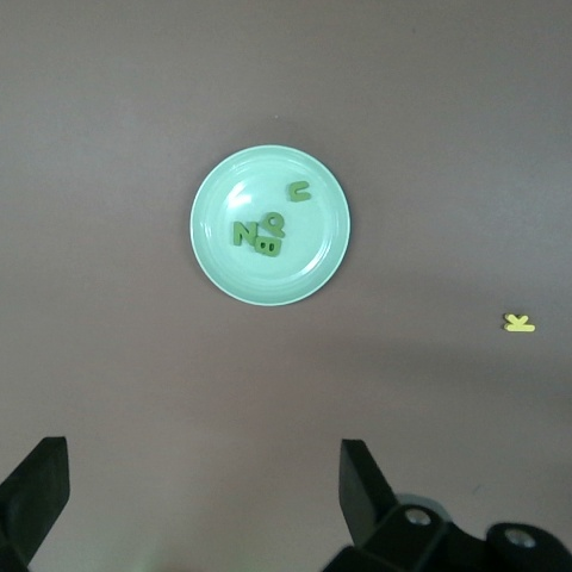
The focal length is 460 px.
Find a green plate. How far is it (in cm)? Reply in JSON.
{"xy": [206, 228], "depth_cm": 60.0}
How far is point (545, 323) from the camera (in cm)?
58.7
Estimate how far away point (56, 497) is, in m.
0.142
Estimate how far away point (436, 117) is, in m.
0.561
